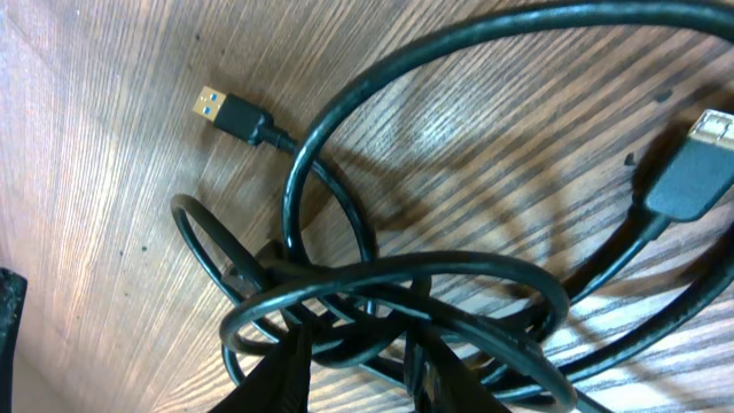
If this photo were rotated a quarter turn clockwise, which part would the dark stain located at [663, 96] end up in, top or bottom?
bottom

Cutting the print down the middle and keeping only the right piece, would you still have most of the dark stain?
yes

